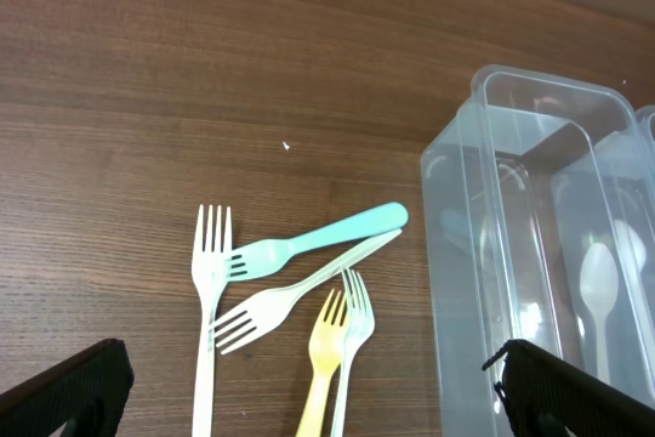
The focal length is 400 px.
how much do we shift the wrist sideways to center the fingers on the yellow fork at column 326, row 339
Tell me briefly.
Answer:
Should be 0.8 centimeters right.
Distance between end-effector fingertips and the white fork at column 209, row 260? Tell me briefly.
Answer:
That's about 19.4 centimeters.
How much do the fingers need to go left or right to get in line with the thin white utensil at column 257, row 316? Tell me briefly.
Answer:
That's 4.0 centimeters left.
Report the distance the yellow fork at column 326, row 339 lies ahead of the fingertips along the gripper's heading. Tell me briefly.
Answer:
About 13.9 centimeters.
